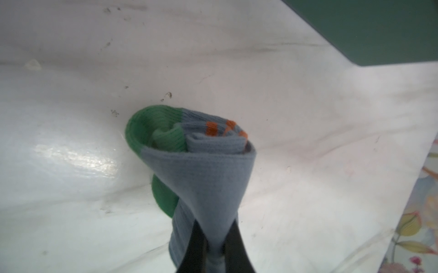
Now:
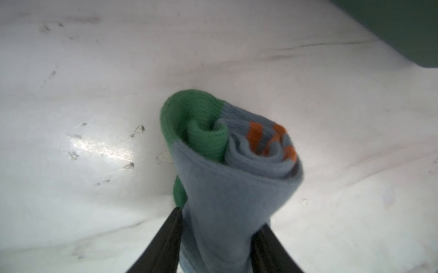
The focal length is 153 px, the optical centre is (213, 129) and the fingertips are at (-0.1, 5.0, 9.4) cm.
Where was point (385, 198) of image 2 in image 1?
[346, 170]
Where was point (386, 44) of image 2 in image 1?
[335, 48]
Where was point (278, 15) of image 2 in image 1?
[265, 19]
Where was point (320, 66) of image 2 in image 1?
[294, 59]
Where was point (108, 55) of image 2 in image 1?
[150, 35]
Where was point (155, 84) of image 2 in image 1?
[181, 61]
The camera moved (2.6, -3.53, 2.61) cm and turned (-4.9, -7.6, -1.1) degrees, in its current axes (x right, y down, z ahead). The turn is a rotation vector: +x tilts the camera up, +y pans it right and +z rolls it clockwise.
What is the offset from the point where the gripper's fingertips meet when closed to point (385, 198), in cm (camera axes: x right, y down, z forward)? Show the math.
In image 1: (346, 170)
Lens distortion: small
Without the rotation = (346, 170) rotated by (4.9, 7.6, 1.1) degrees = (382, 164)
Parallax in y = 164 − 198 = -34 px
Pixels from centre = 164 − 129 = 35 px
Depth = (focal length × move down − pixels from centre × move ahead) ÷ parallax = (153 × (-3.53) − 35 × 2.61) ÷ (-34) = (-540.09 − 91.35) ÷ (-34) = -631.44 ÷ (-34) = 18.6 cm
Right of the camera ≈ 20.9 cm
Down from the camera ≈ 8.0 cm
Offset = (right, down, depth) − fingertips = (20.9, 8.0, 18.6) − (-0.1, 5.0, 9.4) = (21.0, 3.0, 9.2) cm
Between the fingers? no
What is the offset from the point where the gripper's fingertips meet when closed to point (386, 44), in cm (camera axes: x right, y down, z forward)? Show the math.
In image 1: (335, 48)
Lens distortion: small, but non-square pixels can throw off triangulation
Depth ≈ 12.6 cm
Right of the camera ≈ 14.3 cm
Down from the camera ≈ -6.5 cm
Offset = (right, down, depth) − fingertips = (14.3, -6.5, 12.6) − (-0.1, 5.0, 9.4) = (14.4, -11.5, 3.2) cm
Between the fingers? no
